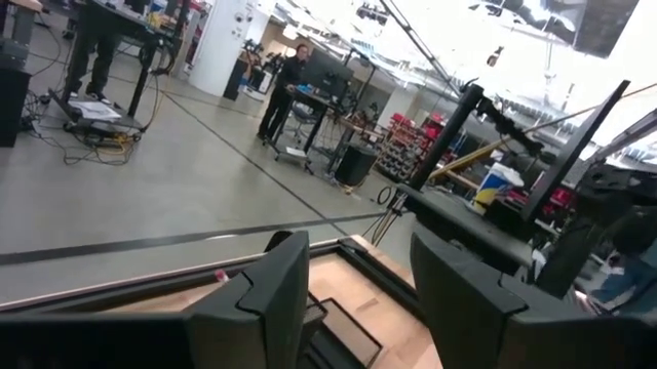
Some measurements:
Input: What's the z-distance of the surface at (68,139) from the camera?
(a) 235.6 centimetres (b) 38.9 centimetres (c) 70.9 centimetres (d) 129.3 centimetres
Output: (a) 235.6 centimetres
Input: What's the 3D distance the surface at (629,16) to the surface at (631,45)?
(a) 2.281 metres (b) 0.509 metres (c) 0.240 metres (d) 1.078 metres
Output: (b) 0.509 metres
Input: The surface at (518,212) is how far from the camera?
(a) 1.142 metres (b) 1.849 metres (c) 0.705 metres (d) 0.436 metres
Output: (a) 1.142 metres
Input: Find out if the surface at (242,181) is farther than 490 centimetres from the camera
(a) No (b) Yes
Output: (a) No
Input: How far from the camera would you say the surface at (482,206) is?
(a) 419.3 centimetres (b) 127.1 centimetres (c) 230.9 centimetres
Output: (b) 127.1 centimetres
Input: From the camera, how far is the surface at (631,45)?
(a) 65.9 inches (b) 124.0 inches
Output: (b) 124.0 inches
